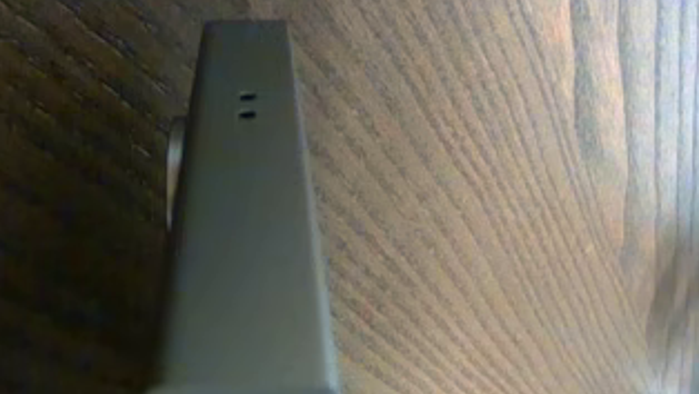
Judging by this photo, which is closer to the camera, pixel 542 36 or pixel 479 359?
pixel 542 36

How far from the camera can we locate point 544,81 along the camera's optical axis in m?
0.151

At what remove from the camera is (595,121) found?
0.181m

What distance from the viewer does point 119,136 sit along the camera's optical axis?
76mm

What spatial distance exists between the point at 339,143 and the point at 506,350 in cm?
10.7

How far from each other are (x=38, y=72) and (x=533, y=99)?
0.107 metres

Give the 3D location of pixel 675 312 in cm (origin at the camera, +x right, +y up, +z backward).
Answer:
(14.8, -5.4, -34.8)

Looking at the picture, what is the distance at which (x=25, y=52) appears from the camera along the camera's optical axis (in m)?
0.065

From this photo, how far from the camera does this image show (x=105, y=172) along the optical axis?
7.7cm

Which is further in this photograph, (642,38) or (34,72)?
(642,38)

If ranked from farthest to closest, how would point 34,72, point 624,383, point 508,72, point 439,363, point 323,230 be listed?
point 624,383 → point 439,363 → point 508,72 → point 323,230 → point 34,72

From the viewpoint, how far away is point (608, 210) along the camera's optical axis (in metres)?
0.214

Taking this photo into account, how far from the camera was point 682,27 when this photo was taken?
0.204 m

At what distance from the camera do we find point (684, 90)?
0.739 feet

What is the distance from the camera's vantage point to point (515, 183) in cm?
15.9

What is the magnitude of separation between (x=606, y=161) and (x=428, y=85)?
9.6cm

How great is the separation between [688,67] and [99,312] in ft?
0.634

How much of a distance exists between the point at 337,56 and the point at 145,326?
0.145ft

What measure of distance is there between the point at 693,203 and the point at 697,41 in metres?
0.091

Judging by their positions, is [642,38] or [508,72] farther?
[642,38]

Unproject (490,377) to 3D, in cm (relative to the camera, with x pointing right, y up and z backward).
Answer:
(3.6, -4.7, -19.2)

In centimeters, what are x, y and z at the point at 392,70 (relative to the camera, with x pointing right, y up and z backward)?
(0.6, 1.9, -11.1)

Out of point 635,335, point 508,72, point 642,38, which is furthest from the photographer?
point 635,335
